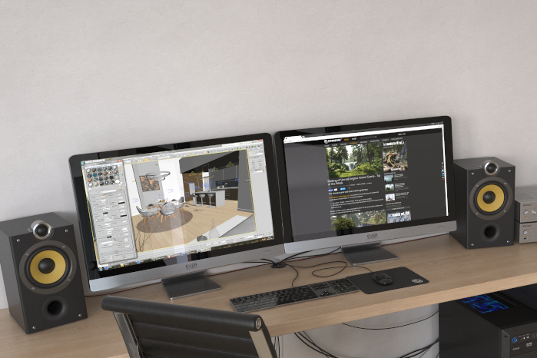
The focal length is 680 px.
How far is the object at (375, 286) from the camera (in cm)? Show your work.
Opposite edges: (347, 278), (428, 281)
Real size ≈ 29.2 cm
Size in the image = √((428 - 347)² + (281 - 278)²) = 81 px
Distance = focal length · real size / size in the image = 680 · 29.2 / 81 = 245.1 cm
